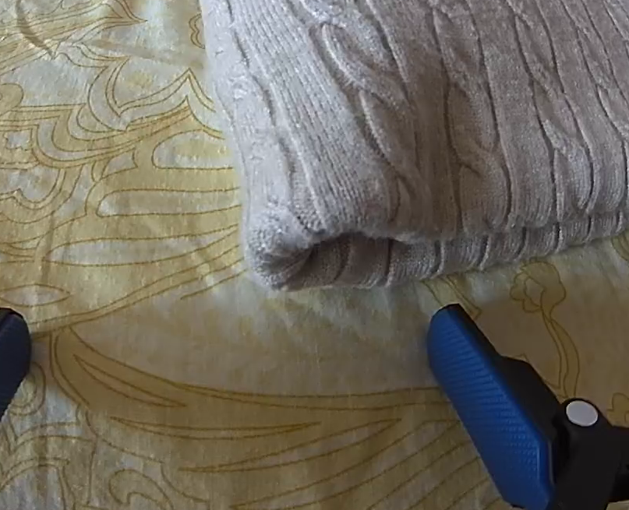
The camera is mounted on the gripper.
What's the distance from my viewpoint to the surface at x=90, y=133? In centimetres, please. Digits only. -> 13.8
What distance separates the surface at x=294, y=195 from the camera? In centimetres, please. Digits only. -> 8.9
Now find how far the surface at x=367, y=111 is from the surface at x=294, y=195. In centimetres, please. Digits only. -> 2.4
